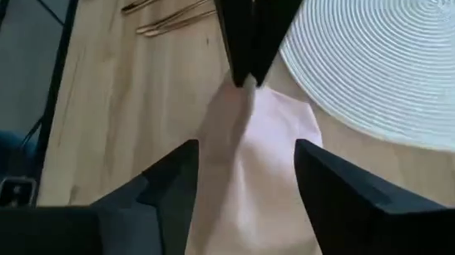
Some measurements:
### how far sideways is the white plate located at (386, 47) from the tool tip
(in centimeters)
17.8 to the right

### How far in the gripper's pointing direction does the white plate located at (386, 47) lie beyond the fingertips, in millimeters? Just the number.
225

